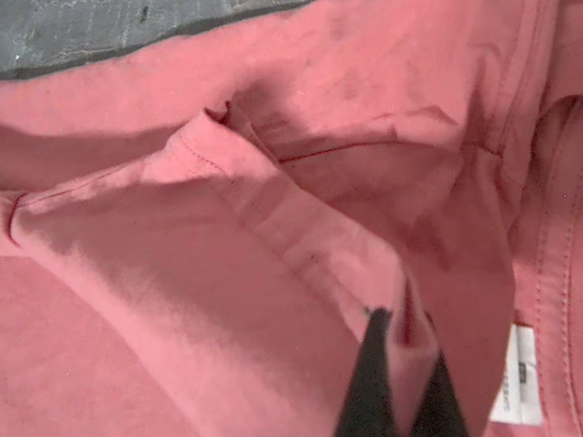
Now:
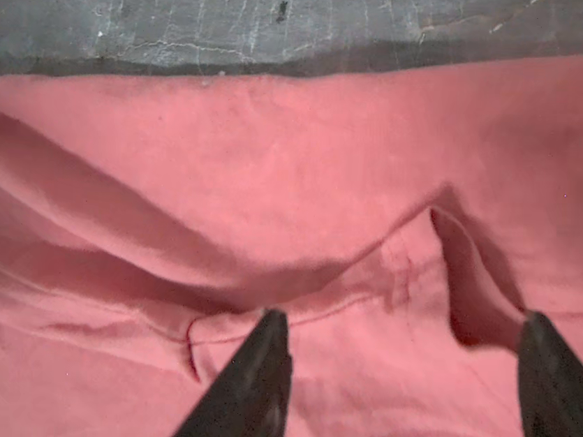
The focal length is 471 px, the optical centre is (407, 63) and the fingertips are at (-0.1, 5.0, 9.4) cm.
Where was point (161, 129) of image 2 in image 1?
[47, 98]
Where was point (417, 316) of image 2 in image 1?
[199, 171]
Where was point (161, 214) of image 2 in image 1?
[38, 153]
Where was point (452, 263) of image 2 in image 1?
[221, 135]
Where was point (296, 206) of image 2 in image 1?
[135, 128]
